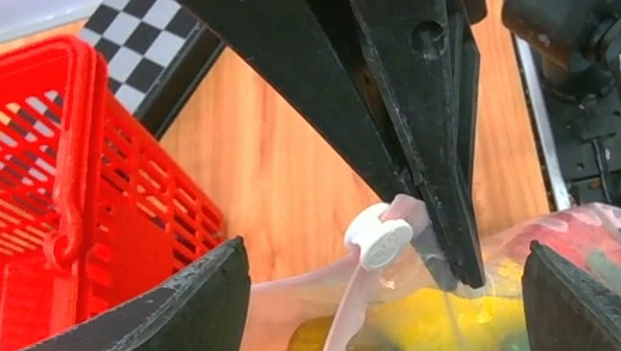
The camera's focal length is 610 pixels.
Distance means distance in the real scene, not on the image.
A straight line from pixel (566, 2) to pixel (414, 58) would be 0.31 metres long.
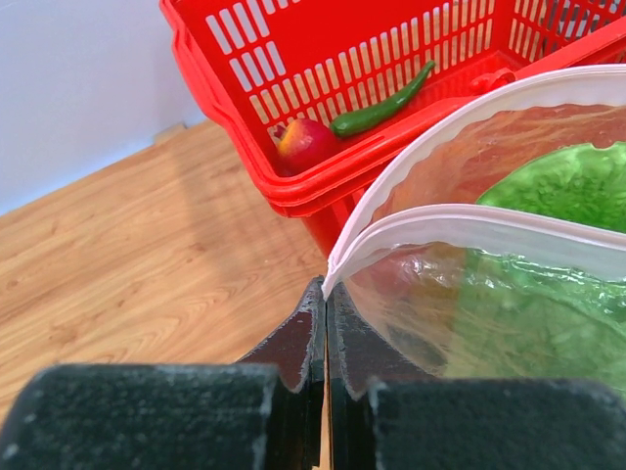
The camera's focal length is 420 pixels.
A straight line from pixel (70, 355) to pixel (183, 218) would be 0.21 metres long.
